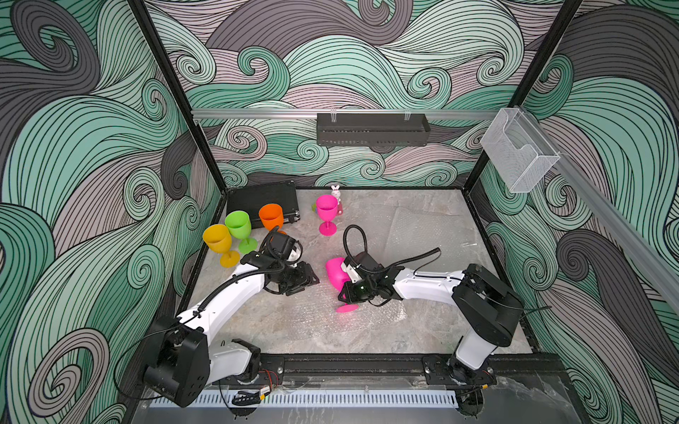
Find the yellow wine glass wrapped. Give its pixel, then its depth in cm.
(217, 237), 86.1 cm
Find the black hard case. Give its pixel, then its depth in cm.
(245, 198), 126.2 cm
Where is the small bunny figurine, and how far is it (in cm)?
(335, 191), 112.0 cm
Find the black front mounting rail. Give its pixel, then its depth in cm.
(544, 365), 74.4 cm
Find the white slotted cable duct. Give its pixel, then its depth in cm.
(277, 399), 70.7 cm
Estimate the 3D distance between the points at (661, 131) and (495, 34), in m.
0.485
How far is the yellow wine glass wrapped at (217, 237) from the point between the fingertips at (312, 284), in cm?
35.5
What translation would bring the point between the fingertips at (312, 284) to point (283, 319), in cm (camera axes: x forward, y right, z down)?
2.6, -9.7, 12.2
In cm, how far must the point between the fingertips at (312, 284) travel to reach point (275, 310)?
17.0
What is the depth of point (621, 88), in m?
0.606
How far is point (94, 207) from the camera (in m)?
0.605
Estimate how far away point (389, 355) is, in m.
0.780
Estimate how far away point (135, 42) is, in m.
0.736
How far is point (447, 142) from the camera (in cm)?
108.8
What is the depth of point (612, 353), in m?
0.630
